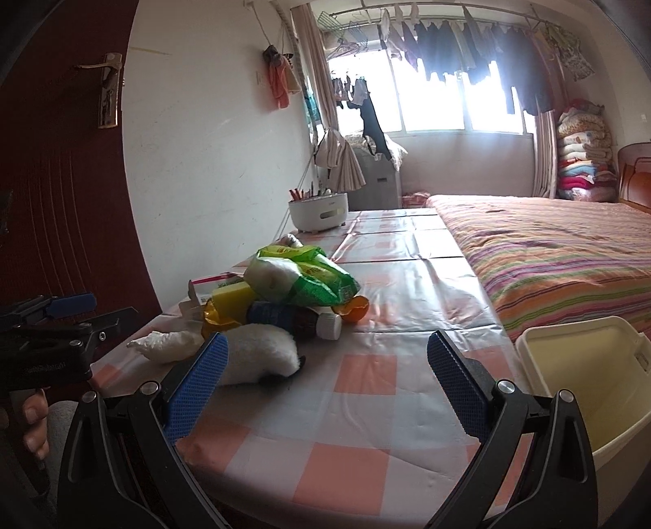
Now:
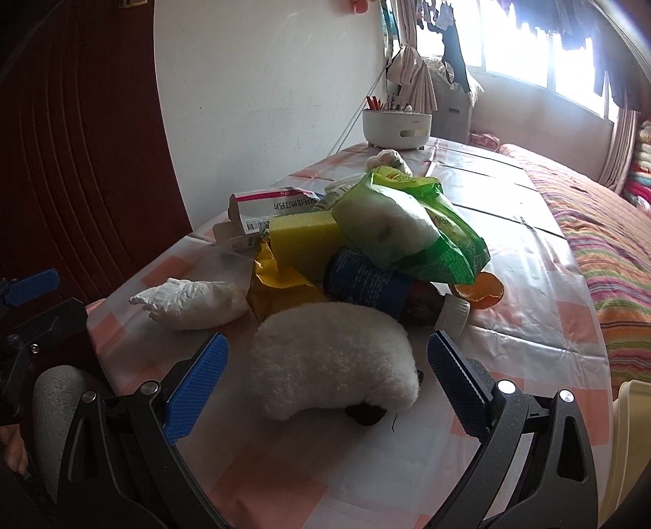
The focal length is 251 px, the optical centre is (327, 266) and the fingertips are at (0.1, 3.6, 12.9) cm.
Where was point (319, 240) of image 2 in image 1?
[240, 297]
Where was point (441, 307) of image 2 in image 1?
[317, 320]
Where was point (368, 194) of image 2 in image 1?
[258, 262]
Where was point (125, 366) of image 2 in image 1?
[124, 389]
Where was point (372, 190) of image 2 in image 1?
[259, 260]
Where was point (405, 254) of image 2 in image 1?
[286, 293]
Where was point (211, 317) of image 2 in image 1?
[181, 351]
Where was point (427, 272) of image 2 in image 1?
[300, 299]
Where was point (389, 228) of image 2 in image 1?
[273, 279]
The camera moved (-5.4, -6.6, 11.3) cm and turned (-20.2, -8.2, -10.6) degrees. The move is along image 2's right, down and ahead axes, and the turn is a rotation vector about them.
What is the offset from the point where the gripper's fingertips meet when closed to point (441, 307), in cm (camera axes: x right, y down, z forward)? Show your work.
Match in image 1: (317, 320)
Lens distortion: too large to triangulate
Depth ≈ 16.5 cm
Right of the camera ≈ 8.2 cm
Down from the camera ≈ 2.9 cm
From the fingertips = (right, down, depth) − fingertips = (8.2, 2.9, 16.5) − (0.1, 3.6, 12.9) = (8.1, -0.7, 3.6) cm
Between the fingers? no
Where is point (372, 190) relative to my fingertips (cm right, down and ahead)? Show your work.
Match in image 1: (259, 260)
Lens distortion: too large to triangulate
Depth ≈ 15.1 cm
Right of the camera ≈ 2.9 cm
Down from the camera ≈ -4.8 cm
From the fingertips = (right, down, depth) − fingertips = (2.9, -4.8, 15.1) − (0.1, 3.6, 12.9) = (2.8, -8.4, 2.2) cm
Between the fingers? no
